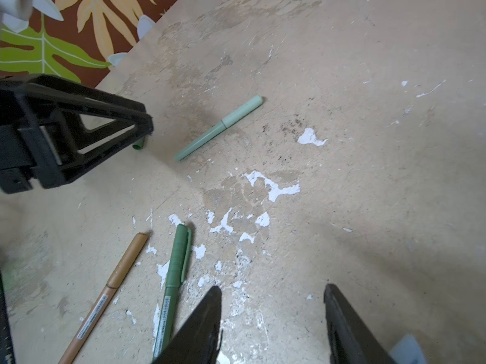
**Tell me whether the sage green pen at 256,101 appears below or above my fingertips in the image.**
The sage green pen at 256,101 appears above the fingertips in the image.

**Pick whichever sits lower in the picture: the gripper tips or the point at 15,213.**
In the picture, the gripper tips appear lower than the point at 15,213.

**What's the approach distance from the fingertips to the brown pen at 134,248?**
About 0.115 m.

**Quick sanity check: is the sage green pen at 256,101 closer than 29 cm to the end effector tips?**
yes

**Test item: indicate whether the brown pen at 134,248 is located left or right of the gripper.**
I'm going with left.

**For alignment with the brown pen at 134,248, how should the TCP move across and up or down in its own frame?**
It's 0.152 m to the left and 0.081 m down in the gripper's frame.

